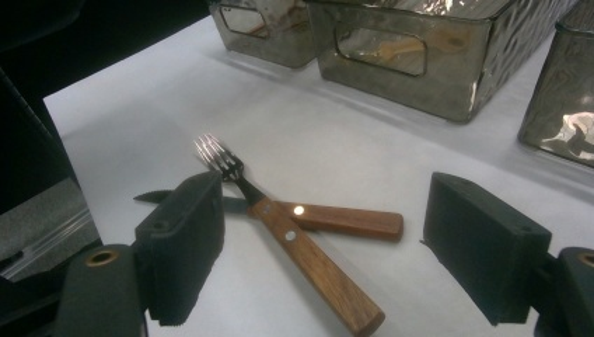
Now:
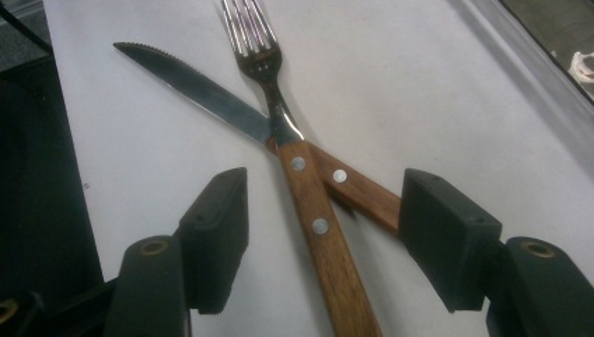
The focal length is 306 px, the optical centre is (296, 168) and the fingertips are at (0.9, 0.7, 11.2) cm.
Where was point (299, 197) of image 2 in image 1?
[273, 226]
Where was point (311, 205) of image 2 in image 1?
[281, 227]
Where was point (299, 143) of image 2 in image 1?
[263, 198]
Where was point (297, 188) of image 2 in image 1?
[270, 222]
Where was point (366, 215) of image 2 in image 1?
[330, 230]
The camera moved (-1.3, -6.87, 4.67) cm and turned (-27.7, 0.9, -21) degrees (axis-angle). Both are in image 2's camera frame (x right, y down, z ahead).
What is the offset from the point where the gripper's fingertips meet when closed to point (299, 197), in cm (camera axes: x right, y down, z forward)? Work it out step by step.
Same point in image 1: (273, 226)
Lens distortion: small
Without the rotation = (273, 226) rotated by (27.7, -0.9, 21) degrees = (275, 64)
Disparity in y = 64 - 197 = -133 px
Pixels from centre = 64 - 168 = -104 px
Depth = (focal length × move down - pixels from centre × move ahead) / disparity = (306 × (-6.87) - (-104) × 4.67) / (-133) = (-2102.22 - (-485.68)) / (-133) = -1616.54 / (-133) = 12.2 cm
Right of the camera = (x - centre x) × depth / focal length = (299 - 296) × 12.2 / 306 = 0.1 cm
Down from the camera = (y - centre y) × depth / focal length = (197 - 168) × 12.2 / 306 = 1.2 cm
From the fingertips = (right, down, depth) - fingertips = (0.1, 1.2, 12.2) - (0.9, 0.7, 11.2) = (-0.8, 0.5, 1.0) cm
Would the fingertips close on that exact spot? maybe
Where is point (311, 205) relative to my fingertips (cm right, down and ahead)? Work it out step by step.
Same point in image 1: (281, 227)
Lens distortion: small
Without the rotation = (281, 227) rotated by (27.7, -0.9, 21) degrees = (283, 68)
Disparity in y = 68 - 205 = -137 px
Pixels from centre = 68 - 168 = -100 px
Depth = (focal length × move down - pixels from centre × move ahead) / disparity = (306 × (-6.87) - (-100) × 4.67) / (-137) = (-2102.22 - (-467)) / (-137) = -1635.22 / (-137) = 11.9 cm
Right of the camera = (x - centre x) × depth / focal length = (311 - 296) × 11.9 / 306 = 0.6 cm
Down from the camera = (y - centre y) × depth / focal length = (205 - 168) × 11.9 / 306 = 1.4 cm
From the fingertips = (right, down, depth) - fingertips = (0.6, 1.4, 11.9) - (0.9, 0.7, 11.2) = (-0.3, 0.7, 0.7) cm
Would the fingertips close on that exact spot? yes
